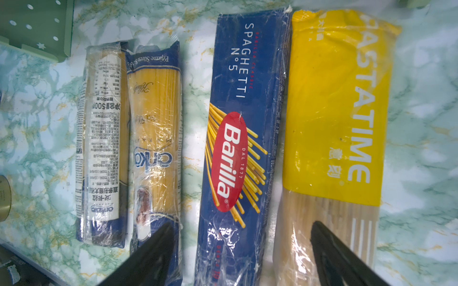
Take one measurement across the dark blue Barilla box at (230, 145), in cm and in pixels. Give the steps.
Physical span: about 6.6 cm
Edge pixels: (206, 143), (276, 150)
Apparent span = sqrt((276 - 206)^2 + (150 - 143)^2) = 70 px
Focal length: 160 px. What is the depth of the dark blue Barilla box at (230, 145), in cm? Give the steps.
Depth = focal length * physical span / apparent span = 160 * 6.6 / 70 = 15.1 cm
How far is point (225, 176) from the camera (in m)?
0.14
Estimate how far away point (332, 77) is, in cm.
13.0
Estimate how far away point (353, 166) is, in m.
0.12
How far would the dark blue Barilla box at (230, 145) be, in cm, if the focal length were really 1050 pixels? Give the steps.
Depth = focal length * physical span / apparent span = 1050 * 6.6 / 70 = 99.0 cm
